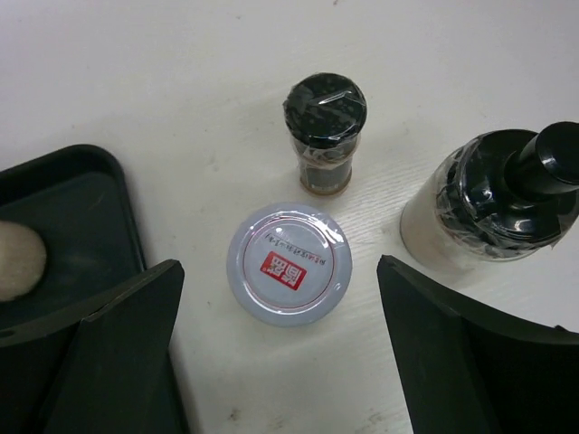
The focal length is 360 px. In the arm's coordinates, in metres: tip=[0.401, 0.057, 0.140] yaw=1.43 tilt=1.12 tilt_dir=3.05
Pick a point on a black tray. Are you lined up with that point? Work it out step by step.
Black tray: at (67, 193)
Going straight down, the gripper lands at: (285, 271)
Error right in the image ≈ -0.194 m
Error up in the image ≈ 0.078 m
Image right, in the arm's axes = (cos(yaw), sin(yaw)) = (cos(1.43), sin(1.43)) = (0.140, 0.990)
Image up, in the arm's axes = (-sin(yaw), cos(yaw)) = (-0.990, 0.140)
Move = error right × image right + error up × image up = -0.194 × (0.140, 0.990) + 0.078 × (-0.990, 0.140) = (-0.104, -0.181) m
Target = tip + move = (0.401, 0.057) + (-0.104, -0.181) = (0.297, -0.124) m
Distance to move = √((-0.104)² + (-0.181)²) = 0.209 m
Lined up (within 0.02 m)? 0.209 ≥ 0.02, so no
